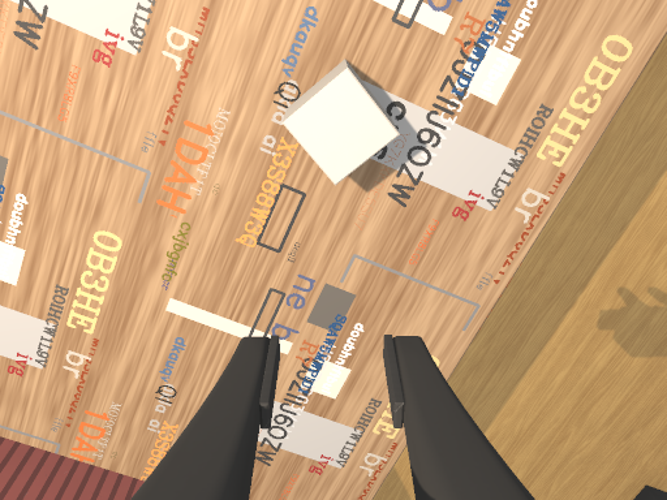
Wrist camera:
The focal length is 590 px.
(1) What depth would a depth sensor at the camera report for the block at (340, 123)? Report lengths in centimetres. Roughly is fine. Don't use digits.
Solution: Thirty-three centimetres.
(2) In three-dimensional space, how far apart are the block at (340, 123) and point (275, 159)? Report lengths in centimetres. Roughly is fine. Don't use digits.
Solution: Seven centimetres.
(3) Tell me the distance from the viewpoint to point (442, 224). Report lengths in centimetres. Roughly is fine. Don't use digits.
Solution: Forty-one centimetres.
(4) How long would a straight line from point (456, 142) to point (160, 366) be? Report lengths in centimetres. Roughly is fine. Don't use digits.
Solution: Twenty-eight centimetres.
